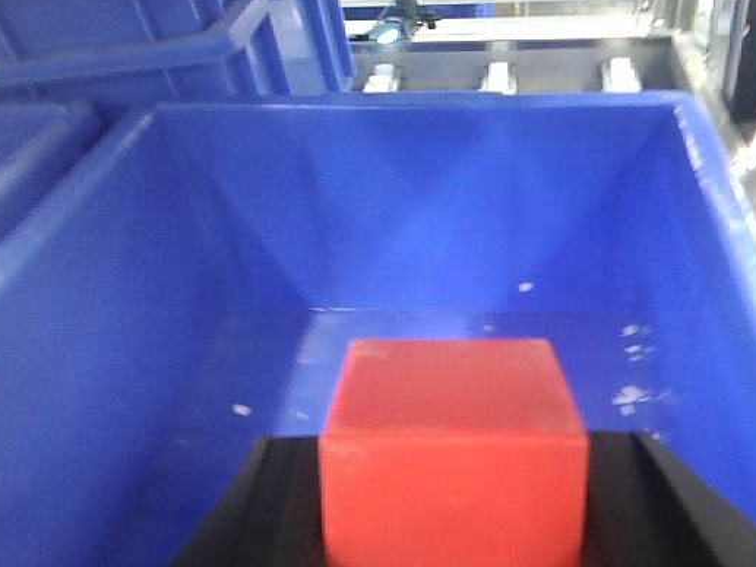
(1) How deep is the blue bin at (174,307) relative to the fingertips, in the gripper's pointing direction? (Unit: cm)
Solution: 33.1 centimeters ahead.
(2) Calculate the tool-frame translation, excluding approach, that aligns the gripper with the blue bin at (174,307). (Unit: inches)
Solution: It's 6.7 inches left and 4.3 inches down.
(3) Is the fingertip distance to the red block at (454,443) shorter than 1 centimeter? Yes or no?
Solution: No
